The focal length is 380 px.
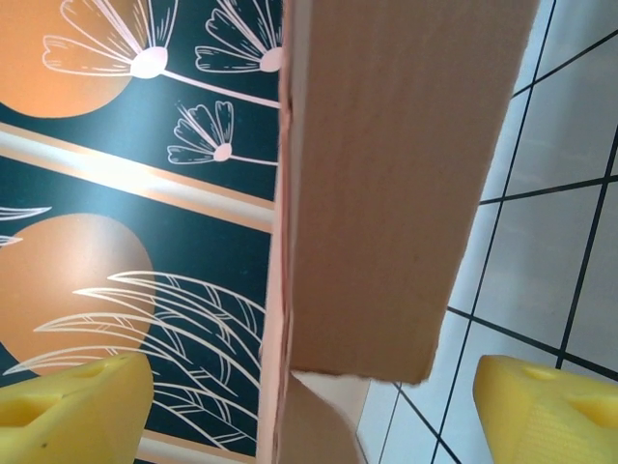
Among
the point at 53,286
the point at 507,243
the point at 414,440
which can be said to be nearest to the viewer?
the point at 507,243

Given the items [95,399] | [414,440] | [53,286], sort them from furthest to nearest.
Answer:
[53,286], [414,440], [95,399]

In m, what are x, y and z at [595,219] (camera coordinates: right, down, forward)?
(0.161, -0.008, 0.211)

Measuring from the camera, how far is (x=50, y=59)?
51.9 cm

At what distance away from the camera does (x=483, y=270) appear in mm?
310

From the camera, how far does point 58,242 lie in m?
0.518

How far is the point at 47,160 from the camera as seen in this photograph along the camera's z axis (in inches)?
20.38

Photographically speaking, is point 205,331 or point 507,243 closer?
point 507,243

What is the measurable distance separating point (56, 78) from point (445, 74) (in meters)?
0.607

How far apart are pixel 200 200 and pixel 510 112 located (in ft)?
1.267

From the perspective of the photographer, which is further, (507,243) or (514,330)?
(507,243)

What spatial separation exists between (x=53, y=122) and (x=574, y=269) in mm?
610

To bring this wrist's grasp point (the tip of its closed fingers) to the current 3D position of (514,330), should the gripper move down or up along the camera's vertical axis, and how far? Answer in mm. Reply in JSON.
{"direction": "down", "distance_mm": 29}

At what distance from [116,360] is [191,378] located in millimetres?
488

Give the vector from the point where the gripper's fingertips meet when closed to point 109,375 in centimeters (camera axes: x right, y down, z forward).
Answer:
(-4.2, -0.5, -1.6)

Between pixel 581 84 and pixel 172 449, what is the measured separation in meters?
0.608

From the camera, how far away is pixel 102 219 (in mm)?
522

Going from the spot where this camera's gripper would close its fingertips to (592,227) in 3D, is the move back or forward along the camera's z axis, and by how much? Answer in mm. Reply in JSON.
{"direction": "forward", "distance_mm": 117}

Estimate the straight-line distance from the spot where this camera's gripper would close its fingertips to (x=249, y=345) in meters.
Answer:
0.462

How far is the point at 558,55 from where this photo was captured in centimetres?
29.0

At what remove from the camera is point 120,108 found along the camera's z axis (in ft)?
1.720

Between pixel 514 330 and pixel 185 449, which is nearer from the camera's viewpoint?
pixel 514 330

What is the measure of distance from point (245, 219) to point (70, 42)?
34.4 cm

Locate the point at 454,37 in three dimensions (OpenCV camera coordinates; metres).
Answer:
(0.028, -0.037, 0.072)

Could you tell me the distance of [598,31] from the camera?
0.832 ft

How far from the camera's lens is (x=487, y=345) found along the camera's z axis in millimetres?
276

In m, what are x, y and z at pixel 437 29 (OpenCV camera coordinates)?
(0.025, -0.038, 0.071)
